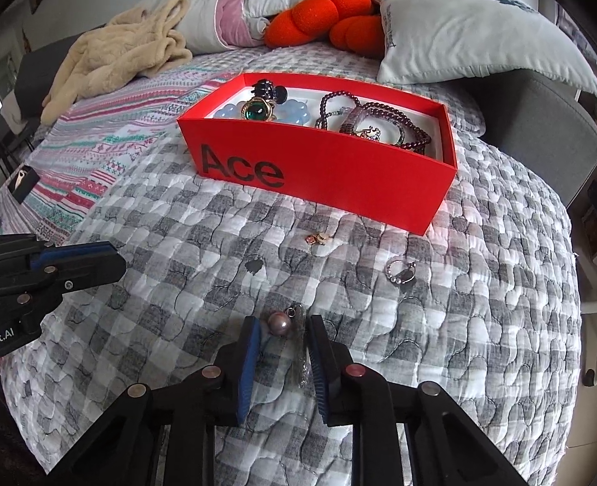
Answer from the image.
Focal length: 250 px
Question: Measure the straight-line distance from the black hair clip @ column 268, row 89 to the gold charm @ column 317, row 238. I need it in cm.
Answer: 11.8 cm

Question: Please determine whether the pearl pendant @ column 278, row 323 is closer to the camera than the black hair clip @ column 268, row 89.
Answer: yes

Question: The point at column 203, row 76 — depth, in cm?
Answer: 48.7 cm

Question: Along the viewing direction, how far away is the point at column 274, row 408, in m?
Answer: 0.097 m

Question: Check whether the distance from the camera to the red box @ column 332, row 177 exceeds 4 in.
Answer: yes

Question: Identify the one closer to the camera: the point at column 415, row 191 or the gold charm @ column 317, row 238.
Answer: the point at column 415, row 191

